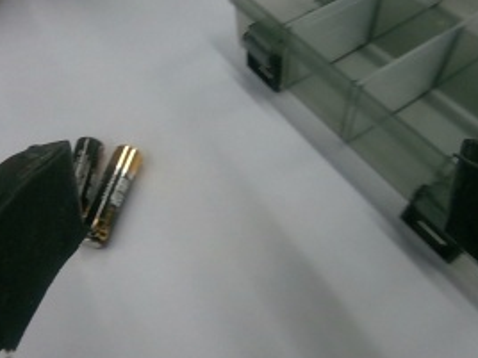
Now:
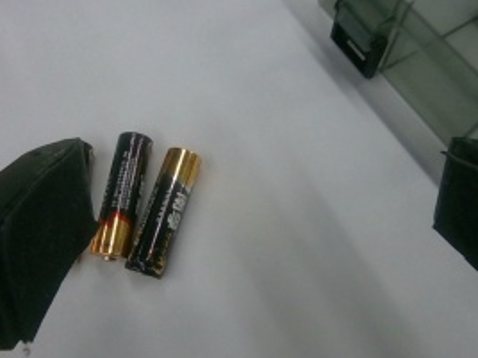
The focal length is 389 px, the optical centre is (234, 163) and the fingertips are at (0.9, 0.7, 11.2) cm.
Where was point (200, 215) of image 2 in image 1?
[142, 198]
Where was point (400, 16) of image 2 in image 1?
[285, 39]
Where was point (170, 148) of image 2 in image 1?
[117, 147]
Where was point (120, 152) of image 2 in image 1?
[76, 151]
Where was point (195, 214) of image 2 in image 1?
[137, 197]
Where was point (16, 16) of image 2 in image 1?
[0, 65]
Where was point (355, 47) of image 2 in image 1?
[265, 70]
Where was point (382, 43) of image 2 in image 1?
[277, 60]
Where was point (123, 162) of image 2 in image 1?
[78, 158]
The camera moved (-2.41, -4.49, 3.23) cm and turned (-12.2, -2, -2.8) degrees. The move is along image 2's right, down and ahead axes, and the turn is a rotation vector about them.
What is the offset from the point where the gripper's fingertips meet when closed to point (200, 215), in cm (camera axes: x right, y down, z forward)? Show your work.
Same point in image 1: (142, 198)
Lens distortion: small
Without the rotation = (142, 198) rotated by (12.2, 2, 2.8) degrees = (156, 111)
Disparity in y = 111 − 215 = -104 px
Pixels from centre = 111 − 163 = -52 px
Depth = (focal length × move down − pixels from centre × move ahead) / disparity = (389 × (-4.49) − (-52) × 3.23) / (-104) = (-1746.61 − (-167.96)) / (-104) = -1578.65 / (-104) = 15.2 cm
Right of the camera = (x − centre x) × depth / focal length = (200 − 234) × 15.2 / 389 = -1.3 cm
Down from the camera = (y − centre y) × depth / focal length = (215 − 163) × 15.2 / 389 = 2.0 cm
From the fingertips = (right, down, depth) − fingertips = (-1.3, 2.0, 15.2) − (0.9, 0.7, 11.2) = (-2.2, 1.3, 4.0) cm
Between the fingers? no
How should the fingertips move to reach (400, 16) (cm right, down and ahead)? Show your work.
Same point in image 1: (285, 39)
Lens distortion: small
Without the rotation = (285, 39) rotated by (12.2, 2, 2.8) degrees = (313, -58)
Disparity in x = 313 − 400 = -87 px
Pixels from centre = 313 − 234 = 79 px
Depth = (focal length × move right − pixels from centre × move ahead) / disparity = (389 × (-2.41) − 79 × 3.23) / (-87) = (-937.49 − 255.17) / (-87) = -1192.66 / (-87) = 13.7 cm
Right of the camera = (x − centre x) × depth / focal length = (400 − 234) × 13.7 / 389 = 5.8 cm
Down from the camera = (y − centre y) × depth / focal length = (16 − 163) × 13.7 / 389 = -5.2 cm
From the fingertips = (right, down, depth) − fingertips = (5.8, -5.2, 13.7) − (0.9, 0.7, 11.2) = (4.9, -5.9, 2.5) cm
Between the fingers? no
